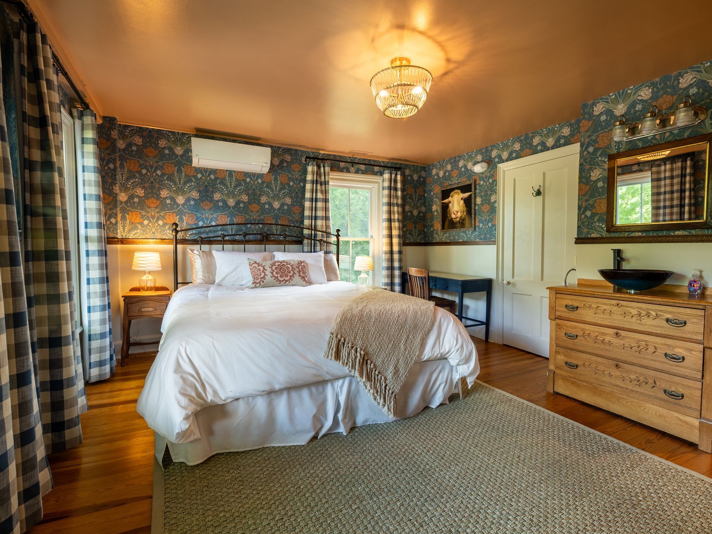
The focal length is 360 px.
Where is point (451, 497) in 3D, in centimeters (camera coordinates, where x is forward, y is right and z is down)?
(164, 43, 104)

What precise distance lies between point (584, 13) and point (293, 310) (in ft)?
7.62

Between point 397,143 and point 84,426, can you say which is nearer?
point 84,426

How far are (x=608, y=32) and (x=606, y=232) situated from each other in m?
1.52

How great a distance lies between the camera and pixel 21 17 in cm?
181

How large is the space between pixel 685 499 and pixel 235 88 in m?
3.65

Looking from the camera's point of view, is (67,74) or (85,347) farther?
(85,347)

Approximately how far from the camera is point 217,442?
194 cm

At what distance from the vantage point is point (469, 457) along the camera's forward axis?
1.96 metres

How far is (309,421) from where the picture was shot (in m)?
2.11

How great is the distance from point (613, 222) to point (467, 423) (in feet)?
6.64

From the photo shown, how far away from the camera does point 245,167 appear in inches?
161

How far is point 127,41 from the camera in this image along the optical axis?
221 centimetres

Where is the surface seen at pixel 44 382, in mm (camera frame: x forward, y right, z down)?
(1877, -1646, 611)

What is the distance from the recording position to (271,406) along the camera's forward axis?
79.5 inches

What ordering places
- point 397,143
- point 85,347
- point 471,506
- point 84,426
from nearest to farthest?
point 471,506
point 84,426
point 85,347
point 397,143

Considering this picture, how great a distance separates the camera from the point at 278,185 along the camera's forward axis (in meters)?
4.43

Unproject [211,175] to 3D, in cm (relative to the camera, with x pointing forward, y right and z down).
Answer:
(408, -165, -104)

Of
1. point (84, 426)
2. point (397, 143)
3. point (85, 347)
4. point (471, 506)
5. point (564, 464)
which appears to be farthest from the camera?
point (397, 143)

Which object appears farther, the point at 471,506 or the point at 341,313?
the point at 341,313

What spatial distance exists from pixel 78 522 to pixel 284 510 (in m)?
0.84

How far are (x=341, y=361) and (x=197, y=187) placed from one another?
9.64 feet

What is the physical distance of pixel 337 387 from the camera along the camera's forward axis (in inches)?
87.1
